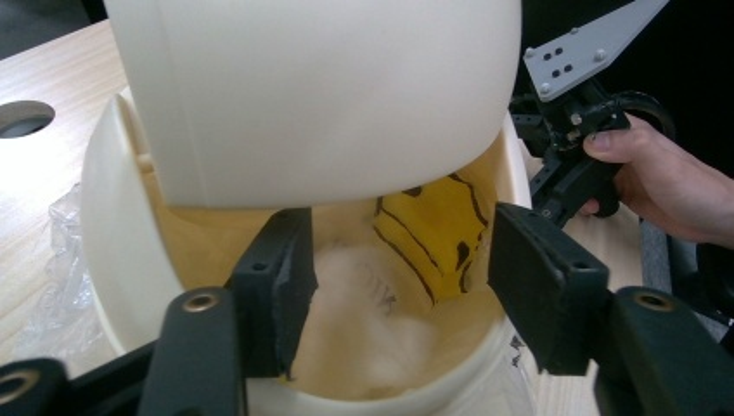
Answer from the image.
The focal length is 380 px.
- the tilted lid seen at (321, 85) distance to camera (centimeters): 6.5
- far object pixel (108, 217) vs pixel (653, 111): pixel (653, 111)
- estimated depth of pixel (579, 366) (centimeters): 7.3
- sensor-to-pixel (489, 96) distance (centimeters): 8.6
- distant one of pixel (151, 123), pixel (534, 73): pixel (534, 73)
- distance the tilted lid seen at (321, 85) to pixel (151, 123) (centimeters): 2.8
- pixel (506, 179) distance to camera (centimeters): 13.3
- est. distance pixel (108, 217) to pixel (489, 96) (centimeters): 8.5
